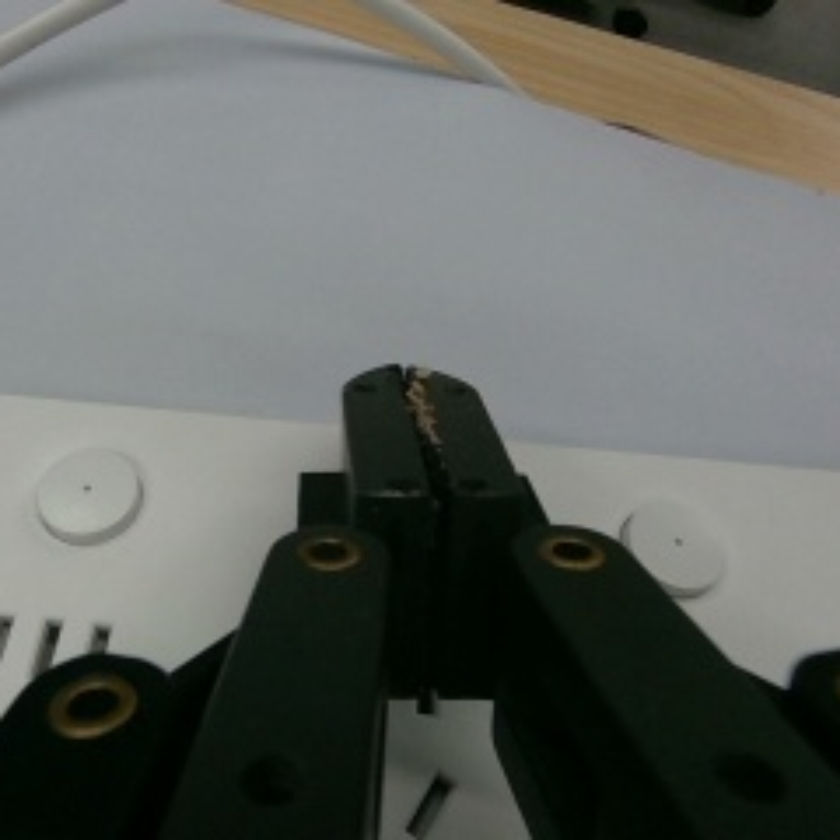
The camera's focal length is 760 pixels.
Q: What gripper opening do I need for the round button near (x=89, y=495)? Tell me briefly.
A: 14 mm or so.
